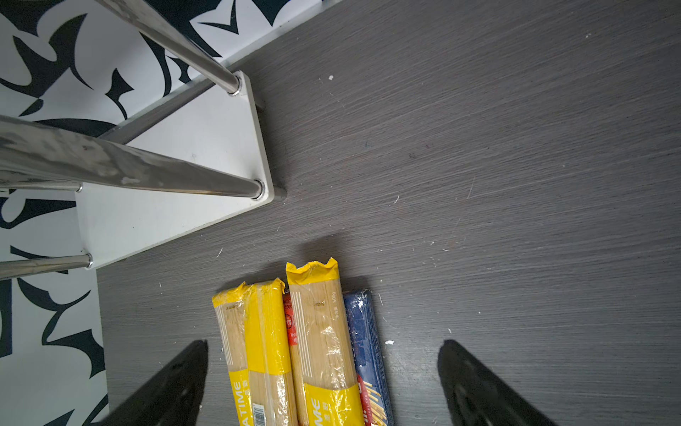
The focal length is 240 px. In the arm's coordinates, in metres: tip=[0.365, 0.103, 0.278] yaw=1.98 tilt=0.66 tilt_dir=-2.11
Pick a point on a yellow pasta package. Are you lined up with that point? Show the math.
Yellow pasta package: pixel (327, 361)
Going straight down, the gripper lands at: (409, 264)
Gap right in the image ≈ -0.098 m
Gap up in the image ≈ -0.119 m
Image right, in the arm's axes = (cos(yaw), sin(yaw)) = (cos(1.98), sin(1.98)) = (-0.398, 0.917)
Image up, in the arm's axes = (-sin(yaw), cos(yaw)) = (-0.917, -0.398)
Move = gap right * image right + gap up * image up = -0.098 * (-0.398, 0.917) + (-0.119) * (-0.917, -0.398) = (0.148, -0.043) m
New position = tip + move = (0.365, 0.103) + (0.148, -0.043) = (0.513, 0.060) m
Distance to move = sqrt(0.148^2 + (-0.043)^2) = 0.154 m
Lined up (within 0.02 m)? 0.154 >= 0.02, so no
